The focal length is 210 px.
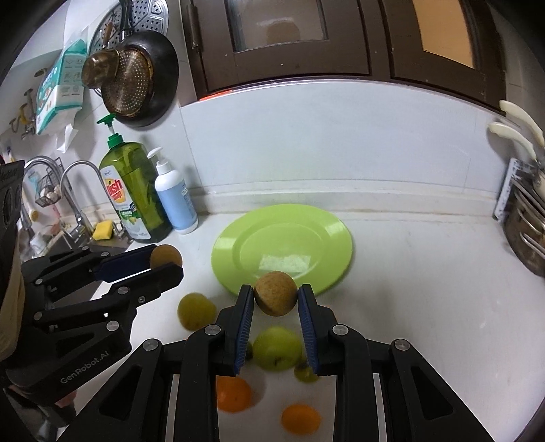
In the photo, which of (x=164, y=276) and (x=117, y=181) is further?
(x=117, y=181)

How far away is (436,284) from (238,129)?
0.416 m

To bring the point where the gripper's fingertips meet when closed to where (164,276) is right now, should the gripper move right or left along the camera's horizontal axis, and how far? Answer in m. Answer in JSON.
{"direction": "left", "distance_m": 0.073}

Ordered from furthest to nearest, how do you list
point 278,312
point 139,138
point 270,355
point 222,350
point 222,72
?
point 139,138
point 222,72
point 270,355
point 278,312
point 222,350

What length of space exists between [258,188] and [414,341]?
1.241 ft

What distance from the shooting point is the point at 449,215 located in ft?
1.113

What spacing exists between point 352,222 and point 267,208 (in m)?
0.165

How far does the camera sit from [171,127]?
35.6 cm

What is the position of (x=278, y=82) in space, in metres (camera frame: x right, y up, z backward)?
(0.007, 0.291, -0.329)

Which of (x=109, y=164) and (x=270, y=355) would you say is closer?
(x=270, y=355)

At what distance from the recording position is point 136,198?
338 millimetres

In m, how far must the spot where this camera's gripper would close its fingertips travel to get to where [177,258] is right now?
0.075

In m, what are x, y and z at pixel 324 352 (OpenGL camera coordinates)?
(0.019, -0.045, -0.070)

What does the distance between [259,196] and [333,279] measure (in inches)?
9.20

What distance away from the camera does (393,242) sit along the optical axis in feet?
1.030

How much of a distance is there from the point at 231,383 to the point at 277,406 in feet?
0.179

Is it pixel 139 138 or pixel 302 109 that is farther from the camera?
pixel 139 138

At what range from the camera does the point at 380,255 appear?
0.296 m

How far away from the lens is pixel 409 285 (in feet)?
0.802

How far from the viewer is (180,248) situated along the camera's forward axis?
38.1cm

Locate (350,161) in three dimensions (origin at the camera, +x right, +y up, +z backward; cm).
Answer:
(13.6, 13.1, -34.9)

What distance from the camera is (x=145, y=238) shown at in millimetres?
393

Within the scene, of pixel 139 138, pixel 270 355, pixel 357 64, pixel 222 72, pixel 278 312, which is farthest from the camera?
pixel 139 138

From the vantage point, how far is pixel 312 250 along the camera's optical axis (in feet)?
1.046

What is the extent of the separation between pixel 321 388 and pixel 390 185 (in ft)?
1.176

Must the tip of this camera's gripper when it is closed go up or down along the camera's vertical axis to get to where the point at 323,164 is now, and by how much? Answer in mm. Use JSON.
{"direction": "up", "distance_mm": 163}

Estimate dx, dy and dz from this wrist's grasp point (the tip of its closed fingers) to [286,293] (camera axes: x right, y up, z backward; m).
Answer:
(0.005, 0.002, 0.014)
